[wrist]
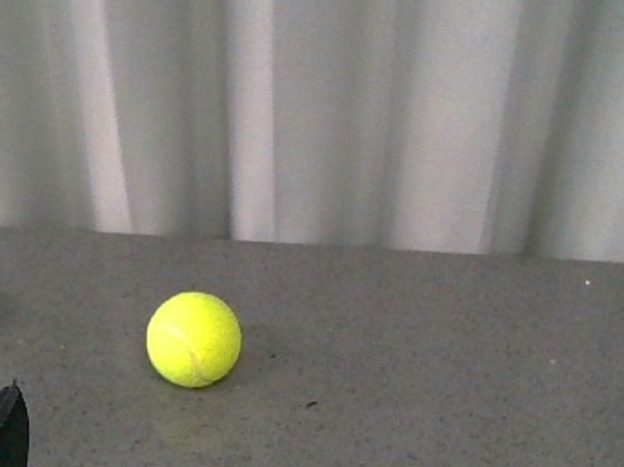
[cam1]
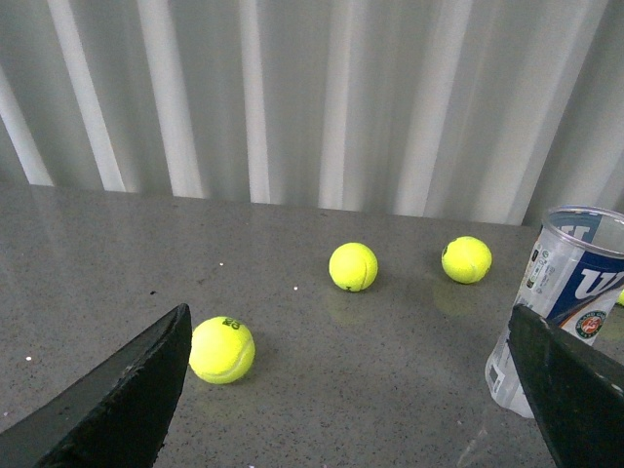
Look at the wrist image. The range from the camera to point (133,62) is 25 in.
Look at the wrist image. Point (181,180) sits 28 in from the camera.
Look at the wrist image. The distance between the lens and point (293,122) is 26 in.
